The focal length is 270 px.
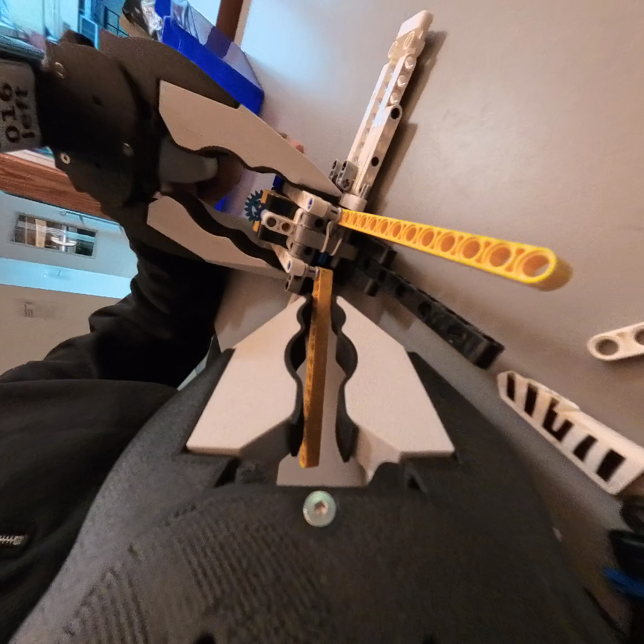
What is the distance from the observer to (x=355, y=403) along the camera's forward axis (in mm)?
75

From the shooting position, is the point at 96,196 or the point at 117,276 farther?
the point at 117,276

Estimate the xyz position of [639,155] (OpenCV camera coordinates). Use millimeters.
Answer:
(94, -49, 80)

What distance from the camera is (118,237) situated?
158.90 inches

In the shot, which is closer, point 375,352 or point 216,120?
point 375,352

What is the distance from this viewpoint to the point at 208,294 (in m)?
0.37

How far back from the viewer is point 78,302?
3.21 meters

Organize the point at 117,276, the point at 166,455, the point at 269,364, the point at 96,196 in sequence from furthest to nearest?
the point at 117,276, the point at 96,196, the point at 269,364, the point at 166,455

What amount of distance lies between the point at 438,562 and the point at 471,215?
0.12m

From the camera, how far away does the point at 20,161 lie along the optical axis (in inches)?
48.68

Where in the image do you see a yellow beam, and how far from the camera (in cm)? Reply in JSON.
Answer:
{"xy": [315, 376], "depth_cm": 13.8}

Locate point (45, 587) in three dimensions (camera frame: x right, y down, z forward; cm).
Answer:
(-20.4, 19.6, 19.9)

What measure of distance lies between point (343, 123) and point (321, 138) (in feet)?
0.09

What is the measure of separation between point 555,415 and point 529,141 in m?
0.10

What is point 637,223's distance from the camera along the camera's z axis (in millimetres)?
79

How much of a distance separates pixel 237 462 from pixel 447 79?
18.6 centimetres

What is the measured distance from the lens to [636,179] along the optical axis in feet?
0.26

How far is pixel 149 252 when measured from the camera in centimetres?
30.1
